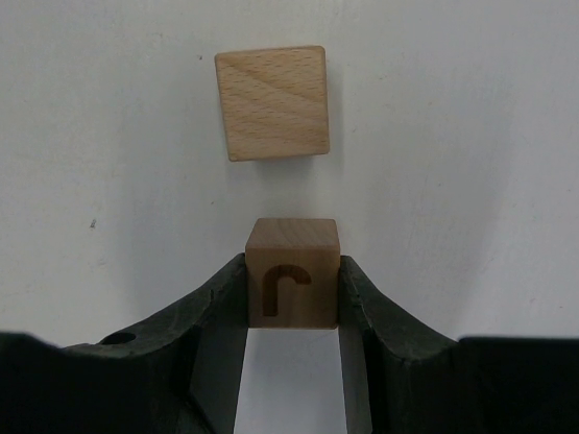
Question: closer one? the plain block seen at (x=273, y=102) / pixel (x=445, y=207)
Answer: plain block seen at (x=273, y=102)

Question: What's the camera depth reading for pixel (x=102, y=90)? (Unit: centimeters)
Answer: 13.9

Question: Along the viewing direction, how far away is the wood block seen at (x=292, y=272)? (Unit: centimeters)
Answer: 12.6

Question: depth from camera for pixel (x=305, y=308)
(Unit: centimeters)
Answer: 13.0

Question: For this image, is the camera closer to pixel (x=200, y=413) or not, when compared with pixel (x=375, y=282)?
Answer: Yes

Question: Can you tell me which is farther away, pixel (x=515, y=294) or pixel (x=322, y=171)?
Answer: pixel (x=515, y=294)

Question: What's the 3D distance the wood block seen at (x=292, y=272) to the plain block seen at (x=273, y=102)? (Unit: centimeters)
Answer: 5.1

